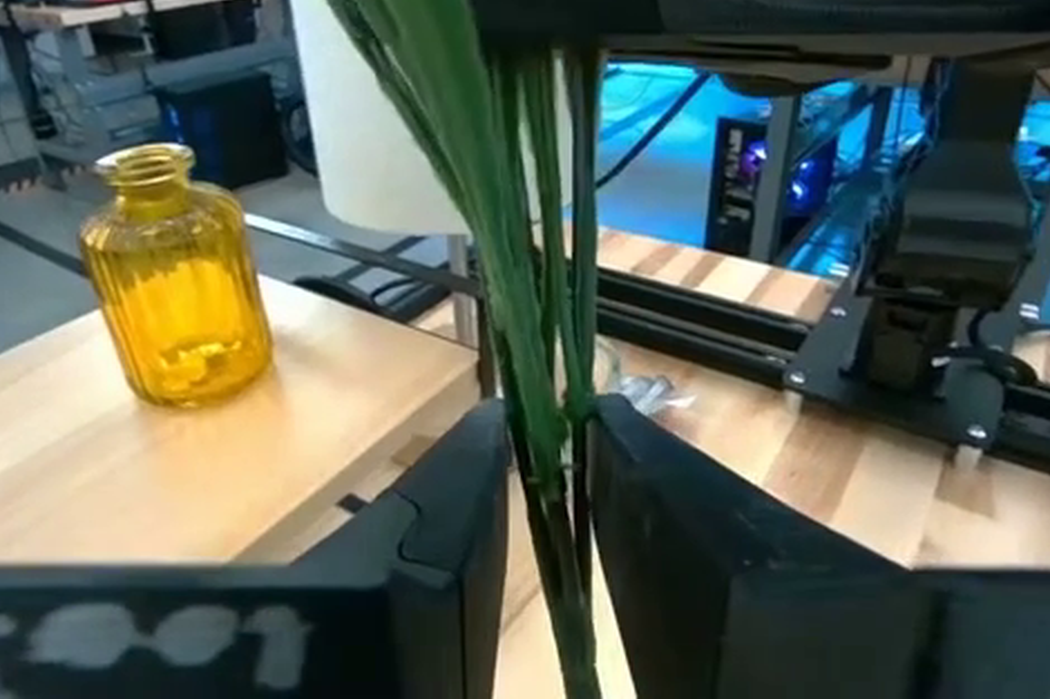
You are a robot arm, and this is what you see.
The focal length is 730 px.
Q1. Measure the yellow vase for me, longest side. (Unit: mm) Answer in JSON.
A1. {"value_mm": 101}

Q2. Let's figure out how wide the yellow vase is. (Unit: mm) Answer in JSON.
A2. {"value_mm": 56}

